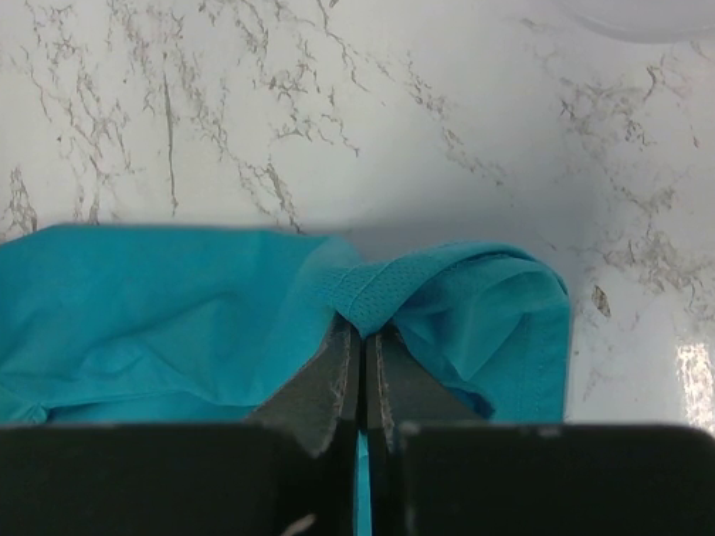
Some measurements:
viewer distance to the spot at pixel [207, 169] = 33 cm
the spot at pixel [283, 105] compared to the spot at pixel [525, 19], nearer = the spot at pixel [525, 19]
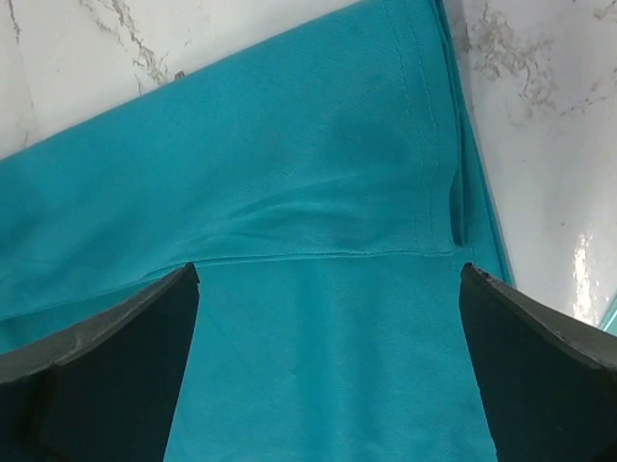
viewer distance to the spot at pixel [263, 310] = 25 cm
the spot at pixel [119, 120] compared to the spot at pixel [363, 221], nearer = the spot at pixel [363, 221]
